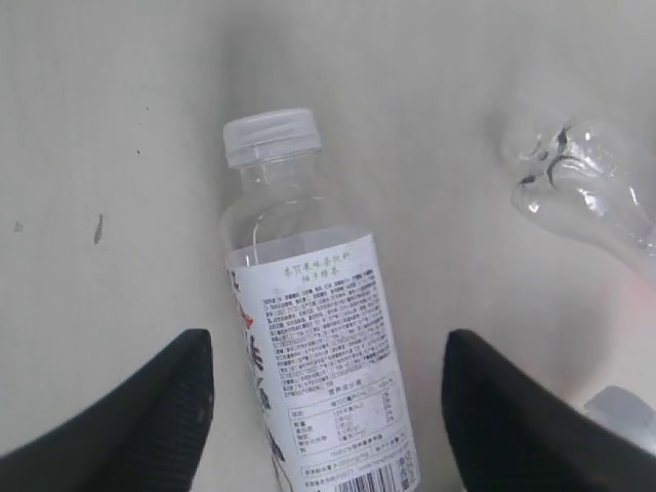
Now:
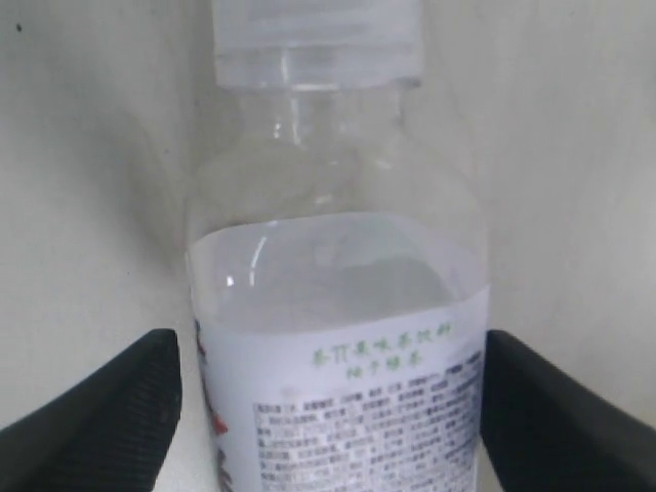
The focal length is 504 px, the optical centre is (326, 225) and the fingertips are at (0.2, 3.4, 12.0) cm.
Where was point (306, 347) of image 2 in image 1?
[280, 267]
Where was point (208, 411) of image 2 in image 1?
[242, 319]
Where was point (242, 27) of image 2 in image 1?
[236, 139]
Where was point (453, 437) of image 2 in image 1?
[366, 315]
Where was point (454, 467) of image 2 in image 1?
[372, 334]
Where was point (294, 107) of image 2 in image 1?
[264, 168]
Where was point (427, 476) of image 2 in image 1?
[357, 337]
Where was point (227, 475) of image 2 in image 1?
[256, 349]
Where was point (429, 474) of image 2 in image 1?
[358, 336]
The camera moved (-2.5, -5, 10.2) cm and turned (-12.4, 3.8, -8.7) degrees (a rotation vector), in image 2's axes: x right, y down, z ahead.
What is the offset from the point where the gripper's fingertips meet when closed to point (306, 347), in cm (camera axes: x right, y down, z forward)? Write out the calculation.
Match in image 1: (280, 267)
Lens distortion: small
Corrected for the turn = (280, 267) rotated by (12.4, -3.8, 8.7) degrees = (248, 148)
Parallax in y = 148 - 347 = -199 px
Pixels from centre = 148 - 225 = -77 px
Depth = (focal length * move down - pixels from centre * move ahead) / parallax = (504 * (-5) - (-77) * 10.2) / (-199) = (-2520 - (-785.4)) / (-199) = -1734.6 / (-199) = 8.7 cm
Right of the camera = (x - centre x) * depth / focal length = (306 - 326) * 8.7 / 504 = -0.3 cm
Down from the camera = (y - centre y) * depth / focal length = (347 - 225) * 8.7 / 504 = 2.1 cm
Offset = (right, down, depth) - fingertips = (-0.3, 2.1, 8.7) - (0.2, 3.4, 12.0) = (-0.5, -1.3, -3.3) cm
Would the fingertips close on that exact spot? no
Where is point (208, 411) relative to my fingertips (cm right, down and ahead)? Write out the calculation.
Match in image 1: (242, 319)
Lens distortion: small
Corrected for the turn = (242, 319) rotated by (12.4, -3.8, 8.7) degrees = (204, 193)
Parallax in y = 193 - 411 = -218 px
Pixels from centre = 193 - 225 = -32 px
Depth = (focal length * move down - pixels from centre * move ahead) / parallax = (504 * (-5) - (-32) * 10.2) / (-218) = (-2520 - (-326.4)) / (-218) = -2193.6 / (-218) = 10.1 cm
Right of the camera = (x - centre x) * depth / focal length = (208 - 326) * 10.1 / 504 = -2.4 cm
Down from the camera = (y - centre y) * depth / focal length = (411 - 225) * 10.1 / 504 = 3.7 cm
Offset = (right, down, depth) - fingertips = (-2.4, 3.7, 10.1) - (0.2, 3.4, 12.0) = (-2.6, 0.3, -1.9) cm
Would the fingertips close on that exact spot? maybe
